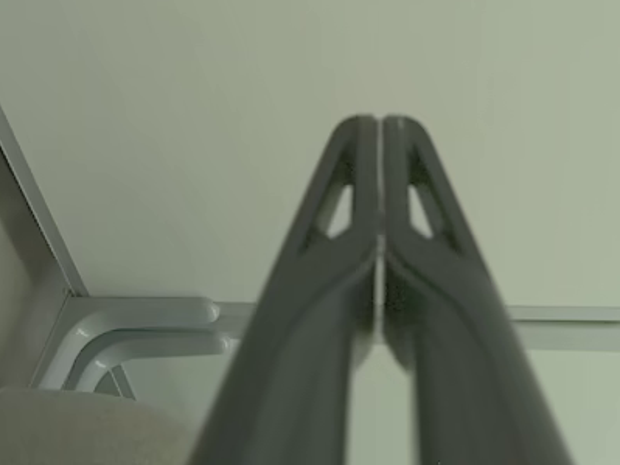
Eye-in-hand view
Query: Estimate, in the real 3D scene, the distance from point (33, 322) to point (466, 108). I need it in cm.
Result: Around 61.6 centimeters.
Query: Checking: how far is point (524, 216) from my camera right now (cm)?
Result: Around 76.6 centimeters.
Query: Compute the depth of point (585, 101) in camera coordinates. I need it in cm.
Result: Around 65.1 centimeters.
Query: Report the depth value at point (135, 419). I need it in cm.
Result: Around 71.5 centimeters.
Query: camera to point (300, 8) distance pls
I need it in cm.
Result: Around 61.8 centimeters.
